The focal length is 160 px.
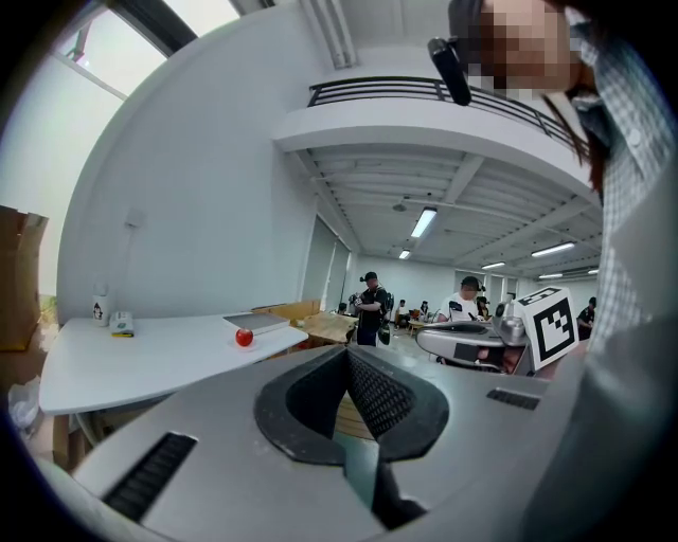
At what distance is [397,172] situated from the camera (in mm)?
1847

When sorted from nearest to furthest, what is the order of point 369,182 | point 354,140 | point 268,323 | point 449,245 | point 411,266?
1. point 268,323
2. point 354,140
3. point 369,182
4. point 449,245
5. point 411,266

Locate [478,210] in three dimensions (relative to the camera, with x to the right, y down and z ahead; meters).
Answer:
(1.915, -0.835, 1.765)

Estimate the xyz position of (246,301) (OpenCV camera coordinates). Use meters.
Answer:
(-0.893, 0.298, 1.350)

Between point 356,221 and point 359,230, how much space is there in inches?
20.51

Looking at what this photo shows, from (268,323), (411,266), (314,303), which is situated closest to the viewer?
(268,323)

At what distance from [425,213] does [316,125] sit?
1.796m

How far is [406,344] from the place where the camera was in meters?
3.708

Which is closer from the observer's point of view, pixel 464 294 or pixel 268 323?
pixel 268 323

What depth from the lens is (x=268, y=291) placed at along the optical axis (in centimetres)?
165.7

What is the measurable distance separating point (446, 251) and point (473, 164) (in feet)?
12.218

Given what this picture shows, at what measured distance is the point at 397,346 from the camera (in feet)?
11.705

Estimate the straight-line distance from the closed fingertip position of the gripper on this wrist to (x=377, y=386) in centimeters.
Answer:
4.3

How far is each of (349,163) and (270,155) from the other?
1022mm

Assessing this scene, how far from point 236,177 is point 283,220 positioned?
2.432ft

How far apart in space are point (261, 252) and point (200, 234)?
0.643 m

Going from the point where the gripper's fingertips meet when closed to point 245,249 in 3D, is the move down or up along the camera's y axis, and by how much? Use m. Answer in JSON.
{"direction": "up", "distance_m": 0.231}

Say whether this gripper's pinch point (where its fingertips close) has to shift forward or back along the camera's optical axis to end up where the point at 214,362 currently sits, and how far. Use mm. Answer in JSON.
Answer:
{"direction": "forward", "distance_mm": 328}

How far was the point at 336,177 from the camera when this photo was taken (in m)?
2.219

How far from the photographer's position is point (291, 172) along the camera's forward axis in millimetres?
1695

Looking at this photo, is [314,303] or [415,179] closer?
[415,179]

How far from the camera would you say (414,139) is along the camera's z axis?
1.066 meters

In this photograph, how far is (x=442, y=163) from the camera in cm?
146.8

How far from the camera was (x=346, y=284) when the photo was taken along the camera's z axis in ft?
16.671

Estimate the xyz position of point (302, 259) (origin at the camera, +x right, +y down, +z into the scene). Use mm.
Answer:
(-583, -142, 2318)

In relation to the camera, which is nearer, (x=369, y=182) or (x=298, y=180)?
(x=298, y=180)

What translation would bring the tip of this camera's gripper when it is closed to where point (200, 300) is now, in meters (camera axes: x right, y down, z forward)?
(-1.007, 0.165, 0.795)
